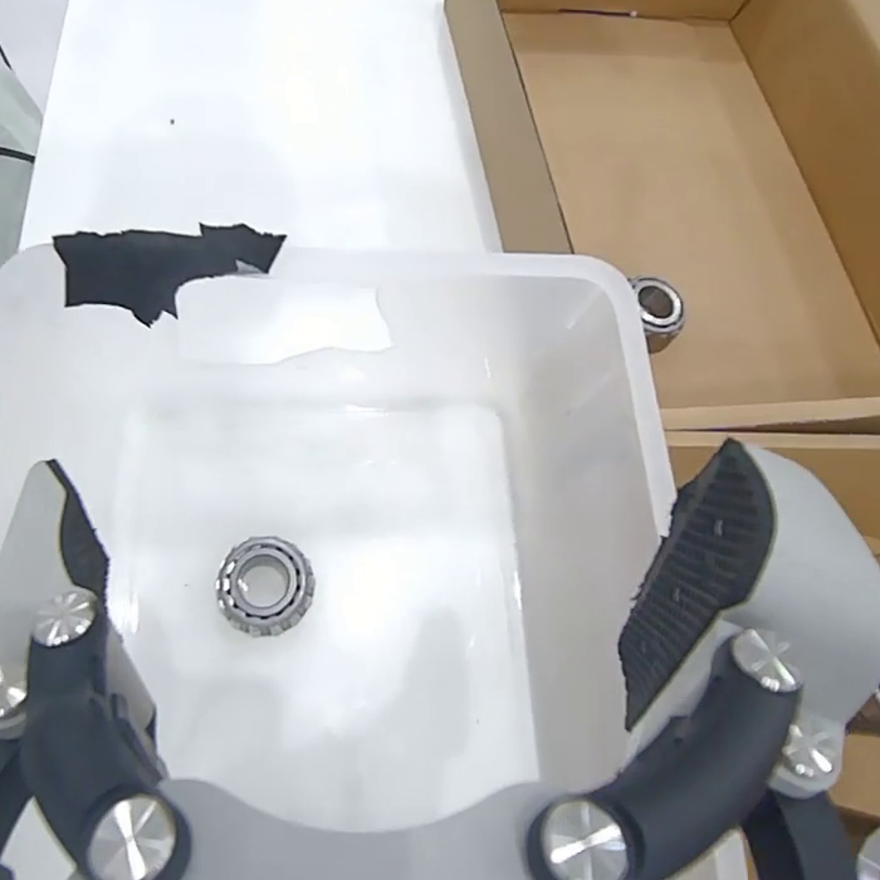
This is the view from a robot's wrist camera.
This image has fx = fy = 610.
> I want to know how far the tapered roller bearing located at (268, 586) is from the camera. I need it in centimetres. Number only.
23.3
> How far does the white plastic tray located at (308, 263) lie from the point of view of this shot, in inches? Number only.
7.2
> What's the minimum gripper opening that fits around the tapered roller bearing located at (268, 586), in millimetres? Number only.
37
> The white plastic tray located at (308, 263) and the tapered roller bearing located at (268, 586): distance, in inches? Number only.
4.8
